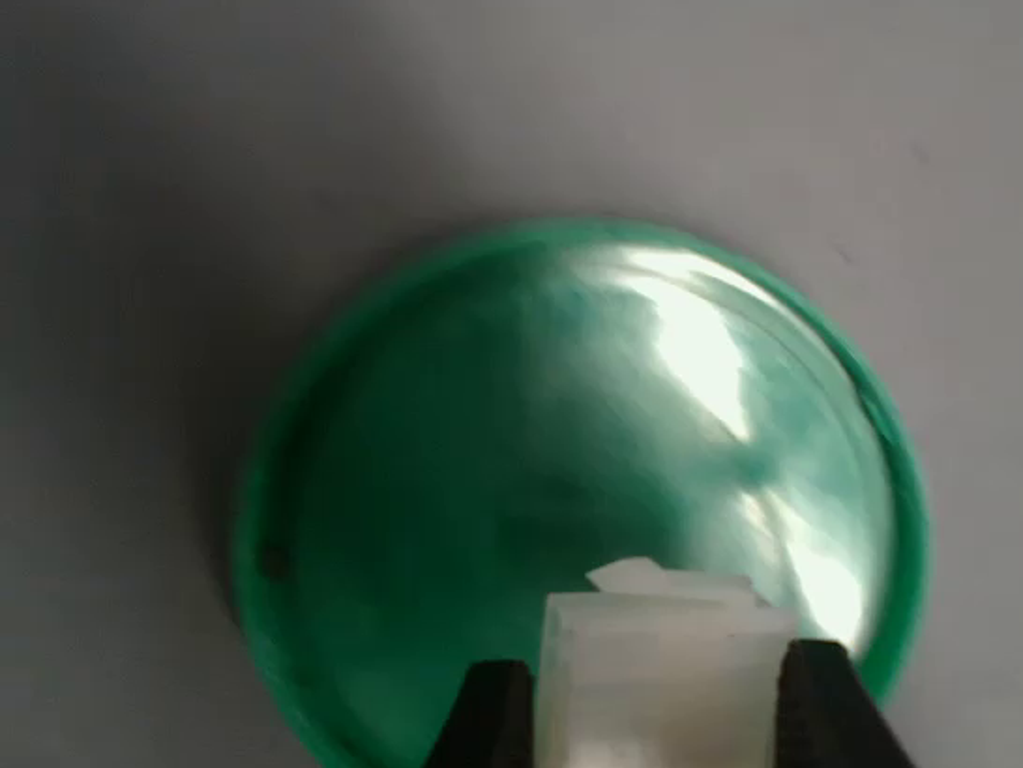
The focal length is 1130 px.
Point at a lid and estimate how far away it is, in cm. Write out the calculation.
Pixel: (467, 465)
Edges: (233, 570), (896, 417)
Size in pixels = √((896 − 233)² + (570 − 417)²) = 680 px
Physical size ≈ 8.8 cm
Depth = focal length × physical size / size in pixels = 1130 × 8.8 / 680 = 14.6 cm
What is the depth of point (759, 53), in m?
0.14
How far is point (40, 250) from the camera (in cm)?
13.6
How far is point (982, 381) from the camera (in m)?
0.15
